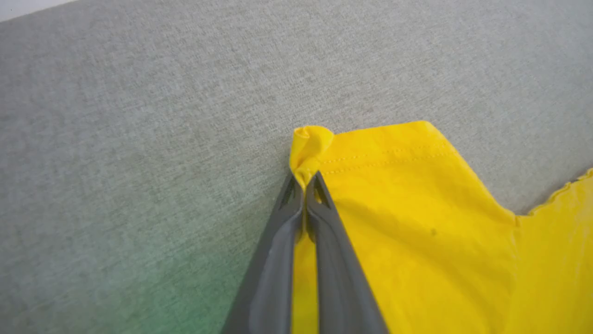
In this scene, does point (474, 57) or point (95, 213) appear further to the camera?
point (474, 57)

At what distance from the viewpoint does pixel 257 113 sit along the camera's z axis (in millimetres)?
102

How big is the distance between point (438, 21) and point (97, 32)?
0.620 feet

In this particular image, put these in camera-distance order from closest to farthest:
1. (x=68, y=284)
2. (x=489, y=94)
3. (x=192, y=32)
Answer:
1. (x=68, y=284)
2. (x=192, y=32)
3. (x=489, y=94)

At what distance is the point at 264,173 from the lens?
0.315 feet

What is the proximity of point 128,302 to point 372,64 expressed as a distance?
0.490 feet

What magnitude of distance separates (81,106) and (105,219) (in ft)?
0.156

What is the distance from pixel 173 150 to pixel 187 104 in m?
0.021

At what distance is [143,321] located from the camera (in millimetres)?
75

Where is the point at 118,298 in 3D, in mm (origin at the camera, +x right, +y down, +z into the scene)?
(-62, 49, 75)

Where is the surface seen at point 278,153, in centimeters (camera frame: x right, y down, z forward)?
(-0.8, -0.2, 10.0)

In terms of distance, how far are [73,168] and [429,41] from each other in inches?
7.42

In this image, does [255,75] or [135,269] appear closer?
[135,269]

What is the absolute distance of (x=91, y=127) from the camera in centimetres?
8.8

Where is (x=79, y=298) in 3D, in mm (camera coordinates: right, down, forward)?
(-74, 48, 73)

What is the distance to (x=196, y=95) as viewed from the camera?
0.324 feet

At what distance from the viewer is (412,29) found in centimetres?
13.3

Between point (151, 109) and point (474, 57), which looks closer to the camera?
point (151, 109)

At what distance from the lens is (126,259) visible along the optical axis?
7.9 centimetres

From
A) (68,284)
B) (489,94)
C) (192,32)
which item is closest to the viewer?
(68,284)

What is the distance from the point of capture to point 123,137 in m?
0.089

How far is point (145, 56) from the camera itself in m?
0.099

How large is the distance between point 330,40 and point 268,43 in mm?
33
